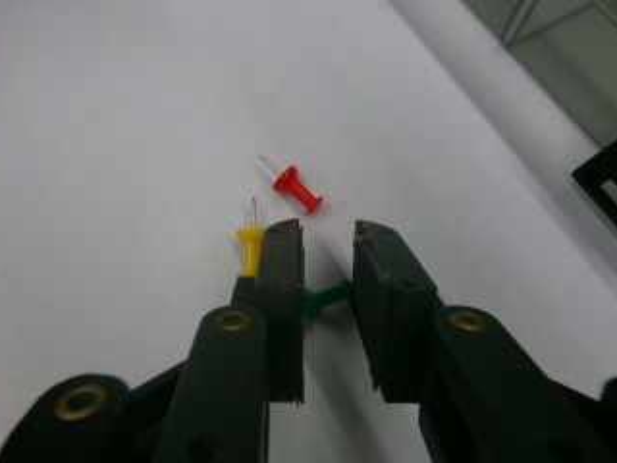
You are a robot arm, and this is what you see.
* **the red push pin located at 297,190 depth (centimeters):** 12
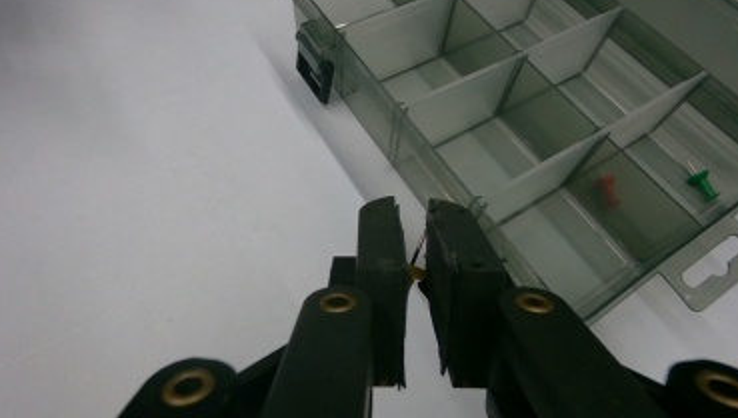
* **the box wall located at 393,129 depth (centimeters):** 18
